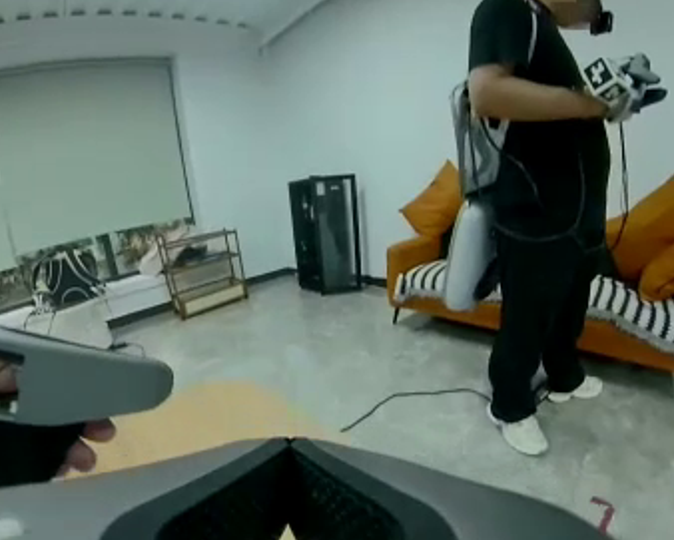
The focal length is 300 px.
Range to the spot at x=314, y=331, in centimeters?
194.7 centimeters
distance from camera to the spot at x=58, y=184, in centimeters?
194.4 centimeters
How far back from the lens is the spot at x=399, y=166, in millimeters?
2309 millimeters
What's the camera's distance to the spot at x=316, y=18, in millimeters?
2392 millimeters
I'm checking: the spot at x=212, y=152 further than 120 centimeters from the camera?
yes
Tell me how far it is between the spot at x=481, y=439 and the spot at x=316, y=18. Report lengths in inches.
131.4 inches
